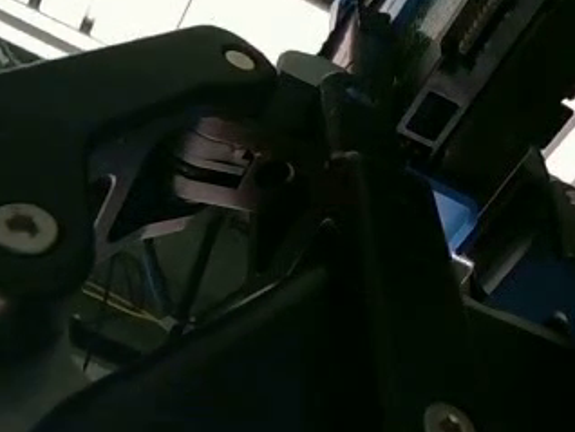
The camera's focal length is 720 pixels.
Is the surface at (436,311) nearer the camera than the surface at (111,40) is?
Yes

The surface at (181,18) vs the surface at (9,147), which is nearer the lens?
surface at (9,147)

How far are the surface at (436,311) and the surface at (239,29) from each other? (Unit: cm)
47.9

How much distance separates the camera from the surface at (447,306)? (Unit: cm)
8.0

If I'm looking through this camera, how far away is the surface at (4,407)? (Unit: cm)
6.9

Kindly provide the distance between the surface at (111,40) and the surface at (9,147). (Unit: cm)
50.0

distance the surface at (181,18) and the surface at (4,407)
(Unit: cm)
49.6

